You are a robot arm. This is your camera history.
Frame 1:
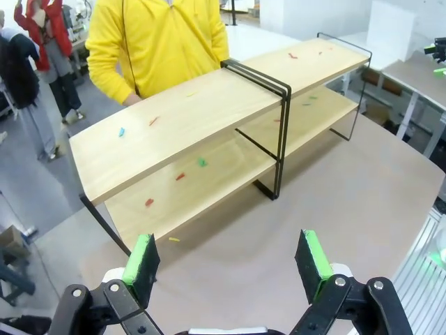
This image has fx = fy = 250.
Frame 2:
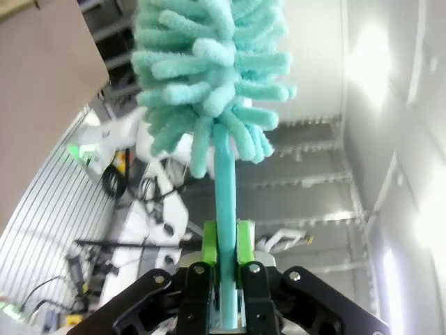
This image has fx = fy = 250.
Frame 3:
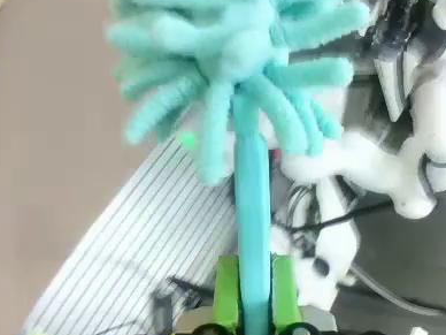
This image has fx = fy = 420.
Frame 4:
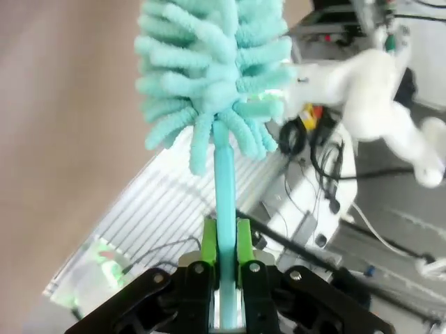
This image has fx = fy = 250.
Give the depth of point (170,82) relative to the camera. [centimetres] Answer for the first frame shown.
89.1 cm

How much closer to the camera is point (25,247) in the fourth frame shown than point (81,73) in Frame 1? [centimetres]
355.5 cm

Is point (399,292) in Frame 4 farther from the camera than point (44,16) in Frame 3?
yes

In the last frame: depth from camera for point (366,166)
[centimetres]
262.7 cm

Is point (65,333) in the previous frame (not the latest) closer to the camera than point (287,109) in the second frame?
yes

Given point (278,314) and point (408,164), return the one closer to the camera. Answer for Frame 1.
point (278,314)

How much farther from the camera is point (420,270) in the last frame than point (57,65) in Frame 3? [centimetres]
18.7 cm

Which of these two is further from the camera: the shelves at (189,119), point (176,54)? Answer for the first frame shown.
point (176,54)

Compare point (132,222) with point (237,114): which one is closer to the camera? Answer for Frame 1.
point (237,114)

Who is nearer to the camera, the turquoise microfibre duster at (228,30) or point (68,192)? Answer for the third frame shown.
the turquoise microfibre duster at (228,30)

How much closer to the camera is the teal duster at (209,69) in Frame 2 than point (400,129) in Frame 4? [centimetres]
43.8 cm

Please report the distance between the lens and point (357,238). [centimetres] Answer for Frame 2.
253.4 cm

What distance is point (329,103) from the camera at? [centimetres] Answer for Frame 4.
62.9 cm

